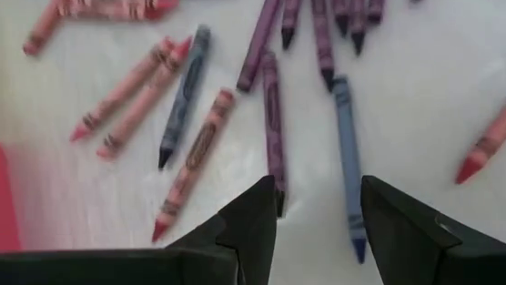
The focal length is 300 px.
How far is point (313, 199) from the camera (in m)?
0.133
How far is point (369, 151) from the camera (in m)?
0.132
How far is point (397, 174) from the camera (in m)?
0.126
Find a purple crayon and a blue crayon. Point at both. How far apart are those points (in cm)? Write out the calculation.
Purple crayon: at (268, 10), depth ≈ 17.1 cm
Blue crayon: at (176, 122), depth ≈ 17.1 cm
Difference in the image plane ≈ 8.4 cm
Depth difference = 17.1 − 17.1 = 0.0 cm
Straight-line distance = √(difference in the image plane² + depth difference²) = √(8.4² + 0.0²) = 8.4 cm
